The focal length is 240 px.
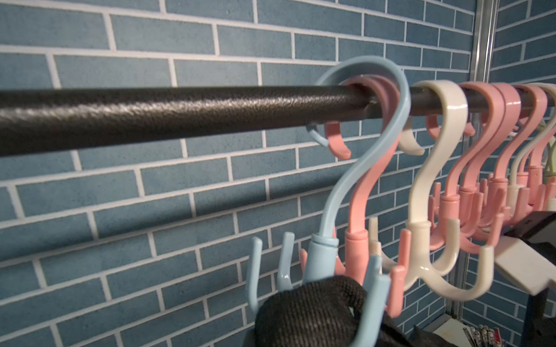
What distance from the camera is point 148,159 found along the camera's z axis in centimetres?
30.5

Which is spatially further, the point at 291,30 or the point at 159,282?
the point at 291,30

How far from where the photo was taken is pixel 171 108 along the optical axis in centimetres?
7.9

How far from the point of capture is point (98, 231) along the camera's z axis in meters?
0.282

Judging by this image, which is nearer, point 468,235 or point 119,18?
point 468,235

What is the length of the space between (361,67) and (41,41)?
31.8cm

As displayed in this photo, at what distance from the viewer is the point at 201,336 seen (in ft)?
1.201

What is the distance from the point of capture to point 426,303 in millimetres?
720

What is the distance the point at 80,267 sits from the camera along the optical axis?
0.275 metres

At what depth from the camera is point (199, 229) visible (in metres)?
0.347

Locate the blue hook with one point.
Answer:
[325, 258]

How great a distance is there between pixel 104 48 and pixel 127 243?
221 mm

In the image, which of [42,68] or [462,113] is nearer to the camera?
[462,113]

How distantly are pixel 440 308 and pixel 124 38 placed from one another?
1.007 meters

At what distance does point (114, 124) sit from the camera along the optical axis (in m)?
0.072

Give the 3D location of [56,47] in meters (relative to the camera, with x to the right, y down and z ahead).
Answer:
(-0.234, -0.124, 0.249)

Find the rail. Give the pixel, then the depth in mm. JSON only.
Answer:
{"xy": [148, 117], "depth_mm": 76}

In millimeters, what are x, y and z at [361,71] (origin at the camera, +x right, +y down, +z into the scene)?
(39, -45, 123)

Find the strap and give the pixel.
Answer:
[304,322]

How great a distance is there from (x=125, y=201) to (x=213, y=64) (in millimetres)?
206
